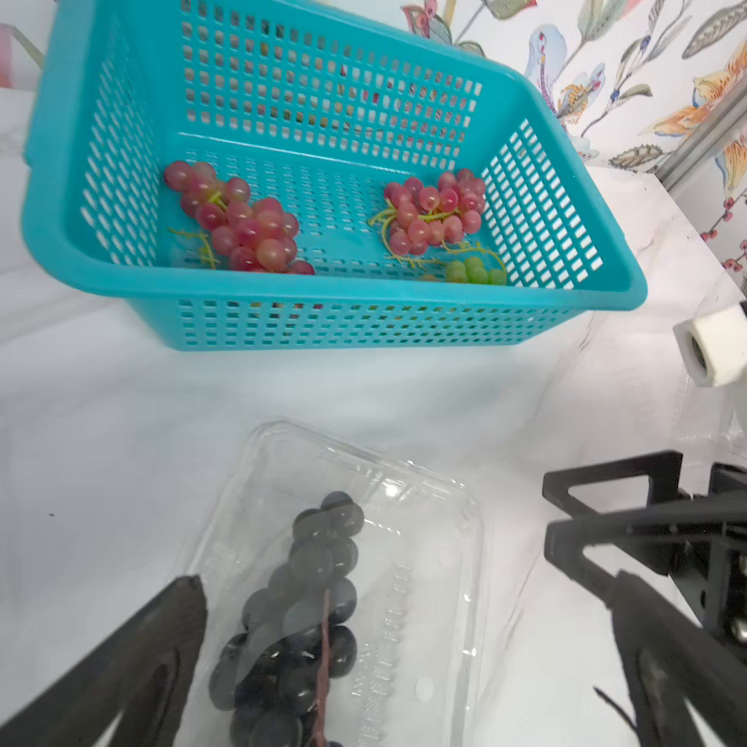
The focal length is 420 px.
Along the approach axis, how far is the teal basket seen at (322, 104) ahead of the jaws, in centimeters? 34.8 centimeters
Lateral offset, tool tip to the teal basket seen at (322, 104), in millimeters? left: 74 millimeters
